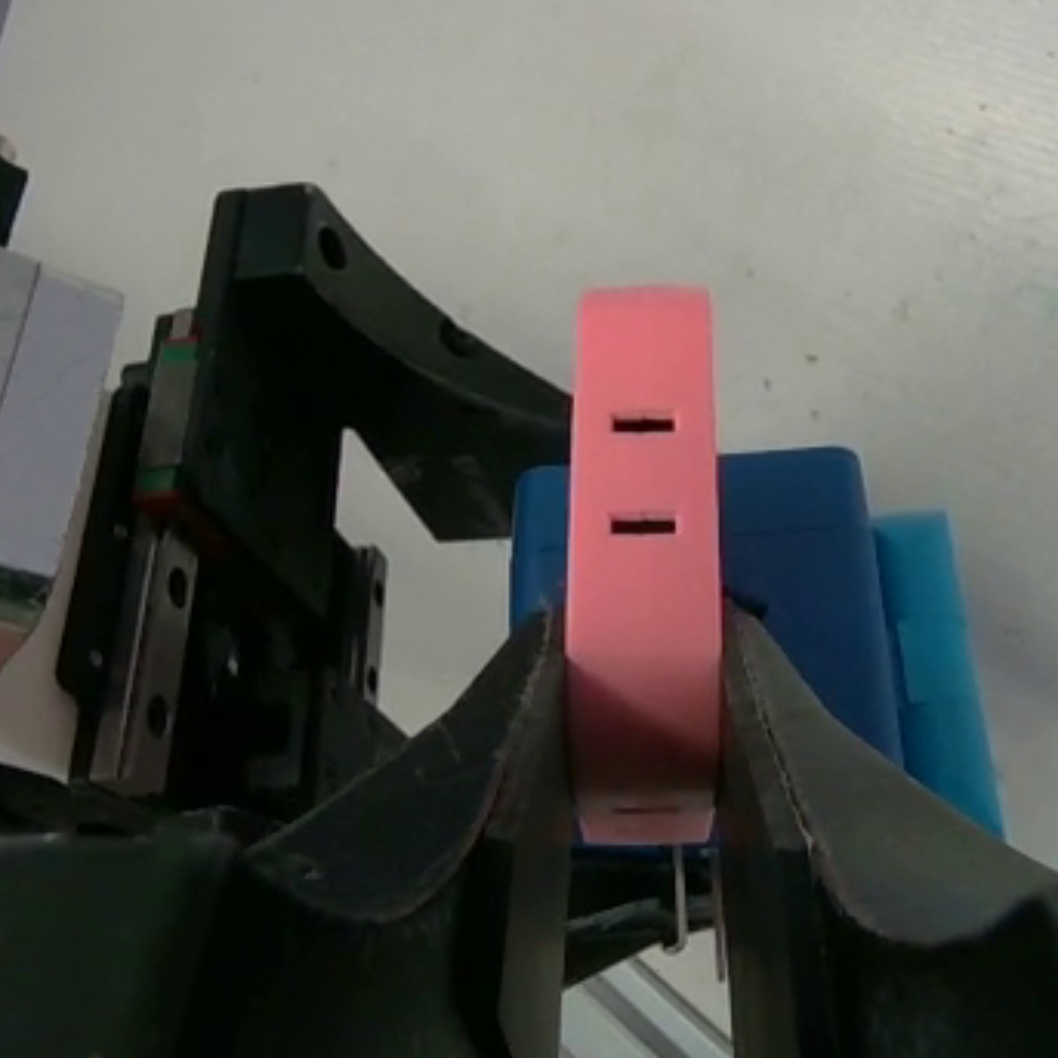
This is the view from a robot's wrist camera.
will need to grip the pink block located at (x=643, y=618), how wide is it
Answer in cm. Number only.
1.6
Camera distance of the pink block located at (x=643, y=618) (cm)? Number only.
12.8
